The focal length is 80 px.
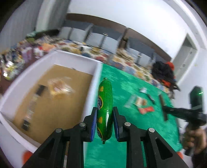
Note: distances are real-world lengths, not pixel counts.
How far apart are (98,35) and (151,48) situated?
1028 millimetres

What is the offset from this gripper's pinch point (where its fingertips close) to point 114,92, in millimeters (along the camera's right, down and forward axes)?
(60, -16, 334)

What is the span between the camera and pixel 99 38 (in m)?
1.116

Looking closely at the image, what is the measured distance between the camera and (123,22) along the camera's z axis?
1.082 m

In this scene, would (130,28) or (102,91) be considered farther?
(130,28)

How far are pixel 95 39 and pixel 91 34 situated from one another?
139 mm

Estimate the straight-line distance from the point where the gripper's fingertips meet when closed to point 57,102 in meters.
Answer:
0.246

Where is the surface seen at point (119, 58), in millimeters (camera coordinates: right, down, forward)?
(230, -464, 1161)

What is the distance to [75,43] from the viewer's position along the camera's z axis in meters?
1.052

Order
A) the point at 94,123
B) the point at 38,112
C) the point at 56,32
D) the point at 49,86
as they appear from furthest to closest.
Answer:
the point at 56,32, the point at 49,86, the point at 38,112, the point at 94,123

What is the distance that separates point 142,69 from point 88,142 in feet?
4.541

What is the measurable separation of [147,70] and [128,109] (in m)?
1.257

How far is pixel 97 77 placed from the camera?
33.5 cm

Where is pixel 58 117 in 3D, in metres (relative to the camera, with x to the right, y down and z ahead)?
(-0.170, 0.105, 0.244)

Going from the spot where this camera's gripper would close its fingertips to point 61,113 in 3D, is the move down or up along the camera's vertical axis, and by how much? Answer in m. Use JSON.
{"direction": "down", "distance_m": 0.060}

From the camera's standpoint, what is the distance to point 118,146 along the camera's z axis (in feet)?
0.811

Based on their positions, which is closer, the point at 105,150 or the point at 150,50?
the point at 105,150

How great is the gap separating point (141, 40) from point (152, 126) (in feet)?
4.922

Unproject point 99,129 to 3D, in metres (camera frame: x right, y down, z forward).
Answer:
(-0.006, 0.053, 0.094)

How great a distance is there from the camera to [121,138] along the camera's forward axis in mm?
62

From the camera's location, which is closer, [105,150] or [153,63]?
[105,150]

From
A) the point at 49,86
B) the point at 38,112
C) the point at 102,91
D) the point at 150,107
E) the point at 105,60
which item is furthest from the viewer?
the point at 105,60

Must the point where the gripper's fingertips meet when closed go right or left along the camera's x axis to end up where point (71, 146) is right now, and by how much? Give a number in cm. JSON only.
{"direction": "left", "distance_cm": 2.4}

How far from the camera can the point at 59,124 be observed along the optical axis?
22.9 cm

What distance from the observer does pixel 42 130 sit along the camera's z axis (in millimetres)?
181

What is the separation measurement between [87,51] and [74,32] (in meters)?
0.581

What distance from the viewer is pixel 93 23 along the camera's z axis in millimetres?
1094
